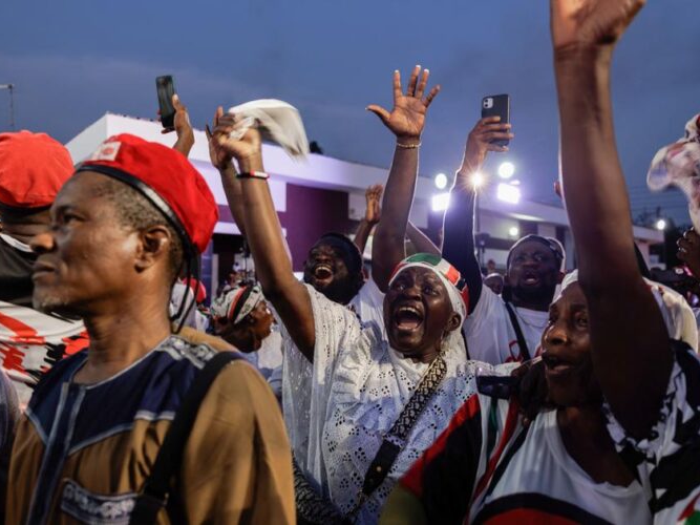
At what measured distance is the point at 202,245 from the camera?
63.3 inches

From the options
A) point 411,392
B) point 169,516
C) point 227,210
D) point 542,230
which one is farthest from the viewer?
point 542,230

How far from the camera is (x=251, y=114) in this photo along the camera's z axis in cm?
215

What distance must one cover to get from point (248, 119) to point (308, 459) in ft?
4.93

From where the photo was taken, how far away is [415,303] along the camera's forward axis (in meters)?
3.02

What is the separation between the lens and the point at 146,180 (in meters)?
1.48

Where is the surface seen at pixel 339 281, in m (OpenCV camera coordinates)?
(-0.07, 0.13, 4.46)

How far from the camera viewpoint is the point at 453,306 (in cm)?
312

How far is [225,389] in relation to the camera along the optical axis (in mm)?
1301

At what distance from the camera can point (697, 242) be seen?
135 inches

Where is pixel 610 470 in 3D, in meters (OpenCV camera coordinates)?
(0.68, 0.55, 1.79)

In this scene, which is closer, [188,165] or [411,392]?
[188,165]

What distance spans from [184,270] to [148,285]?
14 centimetres

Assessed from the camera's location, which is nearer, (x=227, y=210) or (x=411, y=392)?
(x=411, y=392)

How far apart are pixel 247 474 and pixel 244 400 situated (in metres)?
0.14

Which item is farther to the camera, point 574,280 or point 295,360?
point 295,360

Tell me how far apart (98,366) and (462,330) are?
2.51 meters

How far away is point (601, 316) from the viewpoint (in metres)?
1.47

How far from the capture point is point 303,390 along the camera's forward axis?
10.0ft

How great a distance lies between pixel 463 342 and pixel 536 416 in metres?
1.23

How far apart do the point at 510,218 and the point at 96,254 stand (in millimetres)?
29028

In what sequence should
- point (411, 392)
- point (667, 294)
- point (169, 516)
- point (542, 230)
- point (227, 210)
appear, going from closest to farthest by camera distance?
1. point (169, 516)
2. point (667, 294)
3. point (411, 392)
4. point (227, 210)
5. point (542, 230)

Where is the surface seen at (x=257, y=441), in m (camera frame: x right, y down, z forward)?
(-0.18, 0.35, 1.30)
